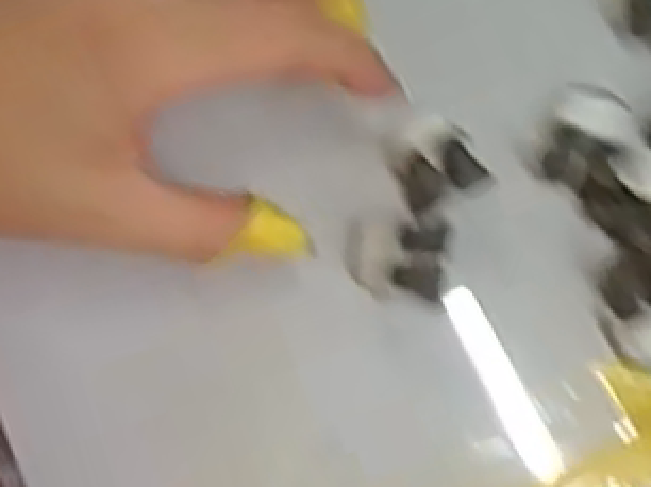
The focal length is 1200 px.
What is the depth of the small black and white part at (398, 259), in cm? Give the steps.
Edges: (344, 254), (447, 254)
True size: about 3.0 cm
Apparent size = 447 - 344 = 103 px
Distance from the camera = focal length * true size / apparent size = 1200 * 3.0 / 103 = 35.0 cm
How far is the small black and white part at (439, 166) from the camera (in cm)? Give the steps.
Edges: (393, 176), (468, 139)
True size: about 2.5 cm
Apparent size = sqrt((468 - 393)^2 + (176 - 139)^2) = 84 px
Distance from the camera = focal length * true size / apparent size = 1200 * 2.5 / 84 = 35.7 cm
